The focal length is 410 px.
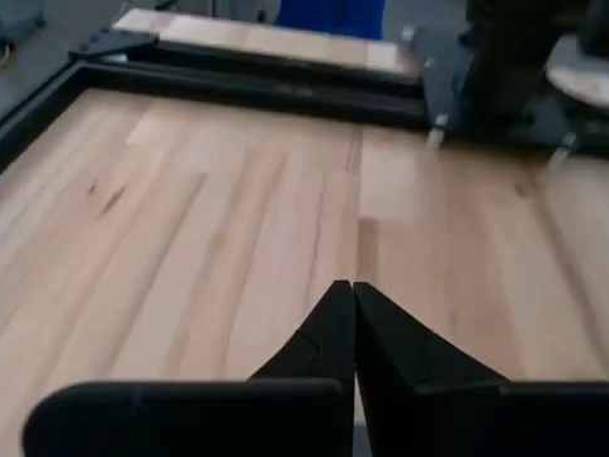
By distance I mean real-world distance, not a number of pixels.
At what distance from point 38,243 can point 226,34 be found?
309 millimetres

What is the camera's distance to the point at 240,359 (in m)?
0.20

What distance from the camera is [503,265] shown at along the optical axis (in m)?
0.26

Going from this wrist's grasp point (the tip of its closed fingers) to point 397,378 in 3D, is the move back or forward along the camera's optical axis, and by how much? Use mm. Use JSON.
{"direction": "back", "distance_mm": 46}

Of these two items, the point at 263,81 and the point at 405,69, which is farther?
the point at 405,69

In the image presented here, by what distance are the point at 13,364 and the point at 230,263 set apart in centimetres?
11.4

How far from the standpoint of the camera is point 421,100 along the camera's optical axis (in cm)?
37.3

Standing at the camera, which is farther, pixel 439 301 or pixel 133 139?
pixel 133 139

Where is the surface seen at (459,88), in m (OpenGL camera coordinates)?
(0.141, 0.127, -0.368)

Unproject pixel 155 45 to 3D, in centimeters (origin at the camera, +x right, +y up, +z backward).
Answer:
(-13.8, 16.9, -38.3)

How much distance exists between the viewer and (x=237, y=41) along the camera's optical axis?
441 millimetres

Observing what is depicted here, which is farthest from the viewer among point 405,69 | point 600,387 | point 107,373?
point 405,69

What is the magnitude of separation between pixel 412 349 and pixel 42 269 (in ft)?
0.76

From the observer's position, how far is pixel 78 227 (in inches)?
9.98

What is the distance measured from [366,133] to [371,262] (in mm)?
141

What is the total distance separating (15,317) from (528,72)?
37.8cm

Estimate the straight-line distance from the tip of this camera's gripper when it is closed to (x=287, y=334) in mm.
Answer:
114

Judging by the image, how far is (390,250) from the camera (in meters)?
0.26

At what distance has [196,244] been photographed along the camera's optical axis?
252mm

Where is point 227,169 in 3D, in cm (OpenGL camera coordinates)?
(-5.6, 4.3, -30.2)

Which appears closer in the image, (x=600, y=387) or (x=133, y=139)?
(x=600, y=387)

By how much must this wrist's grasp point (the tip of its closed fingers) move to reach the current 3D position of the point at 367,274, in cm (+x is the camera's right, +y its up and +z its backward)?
(2.5, -0.8, -13.8)

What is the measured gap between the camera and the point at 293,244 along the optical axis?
0.26m

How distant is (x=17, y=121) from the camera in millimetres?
300

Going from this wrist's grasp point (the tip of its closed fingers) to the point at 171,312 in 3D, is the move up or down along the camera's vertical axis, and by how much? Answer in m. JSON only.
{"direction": "down", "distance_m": 0.025}

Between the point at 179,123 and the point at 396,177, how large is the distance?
0.18m

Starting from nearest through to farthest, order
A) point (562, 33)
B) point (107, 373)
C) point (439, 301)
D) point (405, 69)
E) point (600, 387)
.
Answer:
point (600, 387)
point (107, 373)
point (439, 301)
point (562, 33)
point (405, 69)
